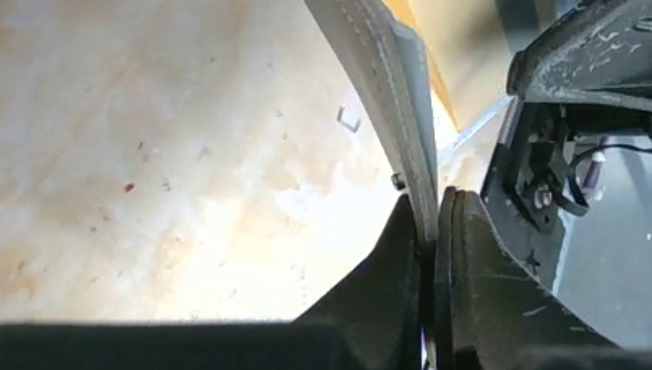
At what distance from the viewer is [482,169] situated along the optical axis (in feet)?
1.30

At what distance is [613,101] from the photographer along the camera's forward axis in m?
0.18

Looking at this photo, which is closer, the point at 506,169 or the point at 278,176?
the point at 278,176

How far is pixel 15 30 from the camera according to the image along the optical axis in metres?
0.19

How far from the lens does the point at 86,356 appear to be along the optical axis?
0.04 meters

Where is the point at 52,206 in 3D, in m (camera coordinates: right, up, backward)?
(-0.072, -0.005, -0.203)

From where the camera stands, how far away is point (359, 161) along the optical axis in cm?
30.6

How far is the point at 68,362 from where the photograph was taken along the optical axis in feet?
0.12

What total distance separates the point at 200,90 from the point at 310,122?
0.06 metres

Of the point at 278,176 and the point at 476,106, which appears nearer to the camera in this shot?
the point at 476,106

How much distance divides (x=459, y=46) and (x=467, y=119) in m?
0.02

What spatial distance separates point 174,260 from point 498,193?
0.758 feet

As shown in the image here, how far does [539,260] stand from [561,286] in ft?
0.18

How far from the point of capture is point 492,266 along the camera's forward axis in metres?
0.10

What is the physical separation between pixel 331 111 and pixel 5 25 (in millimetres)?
131

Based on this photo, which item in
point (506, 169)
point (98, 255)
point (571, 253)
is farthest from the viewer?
point (571, 253)

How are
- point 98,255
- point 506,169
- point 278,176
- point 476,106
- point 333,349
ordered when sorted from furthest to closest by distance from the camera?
point 506,169, point 278,176, point 98,255, point 476,106, point 333,349

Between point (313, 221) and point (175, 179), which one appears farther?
point (313, 221)

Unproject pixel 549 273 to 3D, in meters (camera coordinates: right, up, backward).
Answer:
(0.149, -0.060, -0.459)

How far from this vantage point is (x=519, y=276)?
9.7 centimetres

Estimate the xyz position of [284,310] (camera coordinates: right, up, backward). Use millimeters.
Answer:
(-14, -47, -276)

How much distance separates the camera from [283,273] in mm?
273
